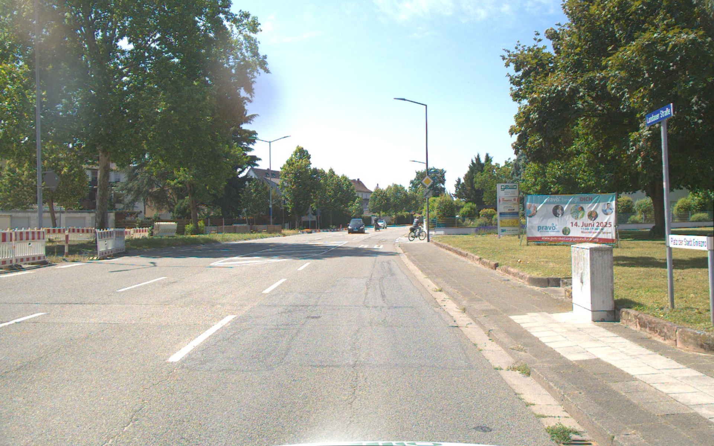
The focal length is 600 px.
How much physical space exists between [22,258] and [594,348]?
16895 mm

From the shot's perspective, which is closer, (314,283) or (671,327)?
(671,327)

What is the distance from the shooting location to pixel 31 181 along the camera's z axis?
41.9 m

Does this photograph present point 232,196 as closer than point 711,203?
No

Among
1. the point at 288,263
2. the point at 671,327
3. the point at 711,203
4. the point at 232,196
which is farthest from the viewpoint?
the point at 232,196

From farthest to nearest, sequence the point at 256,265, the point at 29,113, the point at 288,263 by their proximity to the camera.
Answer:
the point at 29,113 > the point at 288,263 > the point at 256,265

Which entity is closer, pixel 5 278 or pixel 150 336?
pixel 150 336

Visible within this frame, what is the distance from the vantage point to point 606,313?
824 cm

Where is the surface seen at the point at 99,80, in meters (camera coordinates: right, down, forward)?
(-12.82, -6.43, 29.18)

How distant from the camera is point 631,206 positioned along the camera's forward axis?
182 ft

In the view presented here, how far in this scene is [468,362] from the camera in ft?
21.5

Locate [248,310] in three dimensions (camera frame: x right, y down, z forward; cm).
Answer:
(-190, 145, 998)

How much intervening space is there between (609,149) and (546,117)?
4.53 m

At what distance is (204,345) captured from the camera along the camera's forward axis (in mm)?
7263

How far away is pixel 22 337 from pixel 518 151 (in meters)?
14.2

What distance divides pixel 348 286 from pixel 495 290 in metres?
3.37

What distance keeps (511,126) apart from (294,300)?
9614 mm

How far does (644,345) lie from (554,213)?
17.5 m

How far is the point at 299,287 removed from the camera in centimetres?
1351

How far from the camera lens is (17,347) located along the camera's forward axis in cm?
711

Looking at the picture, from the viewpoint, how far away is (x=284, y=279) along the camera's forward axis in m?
15.3

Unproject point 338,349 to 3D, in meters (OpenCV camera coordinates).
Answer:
(-0.29, 1.46, 7.05)

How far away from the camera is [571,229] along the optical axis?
2312cm
